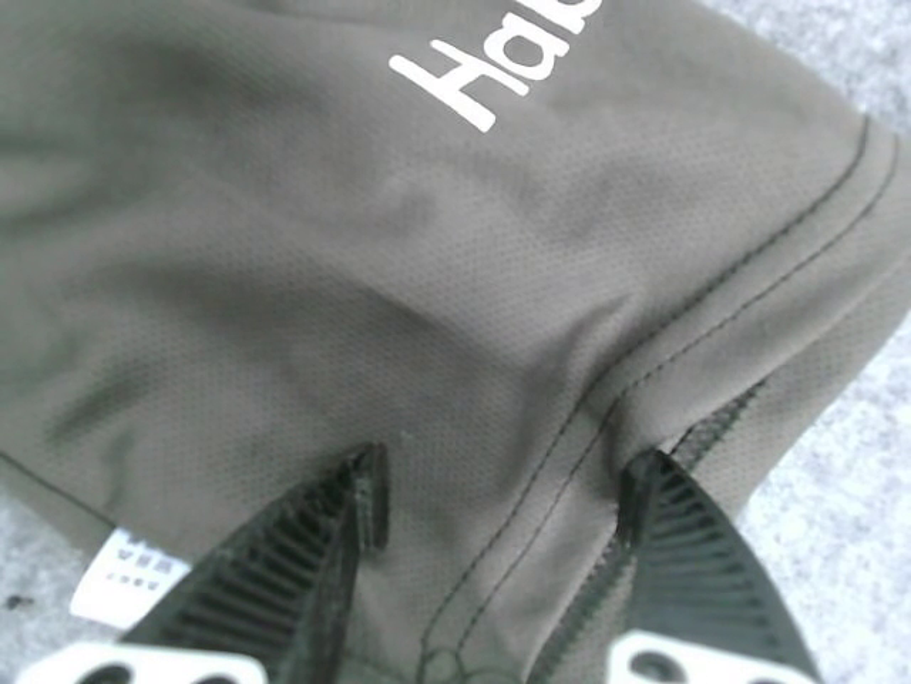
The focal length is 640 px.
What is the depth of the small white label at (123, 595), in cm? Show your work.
True span ≈ 1.7 cm
Opposite edges: (108, 625), (149, 547)
Span in the image = sqrt((149 - 108)^2 + (625 - 547)^2) = 88 px
Distance = focal length * true span / span in the image = 640 * 1.7 / 88 = 12.4 cm
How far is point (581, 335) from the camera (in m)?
0.124
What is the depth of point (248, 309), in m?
0.124
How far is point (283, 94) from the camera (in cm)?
12.3
